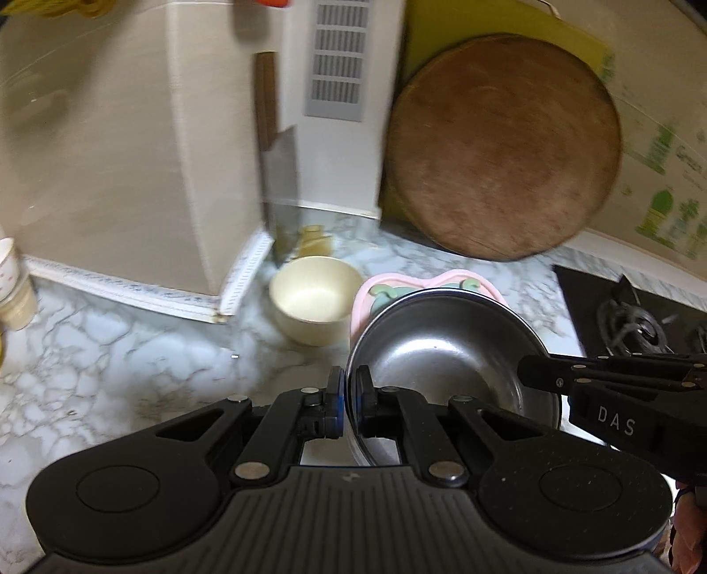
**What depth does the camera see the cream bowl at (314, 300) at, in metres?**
approximately 0.436 metres

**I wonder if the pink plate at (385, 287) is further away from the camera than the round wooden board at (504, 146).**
no

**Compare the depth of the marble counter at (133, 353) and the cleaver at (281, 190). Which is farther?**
the cleaver

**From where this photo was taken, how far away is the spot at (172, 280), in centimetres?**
approximately 32.4 centimetres

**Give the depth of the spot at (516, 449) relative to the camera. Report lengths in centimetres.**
approximately 6.2 centimetres

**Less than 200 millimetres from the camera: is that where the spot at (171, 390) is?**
no

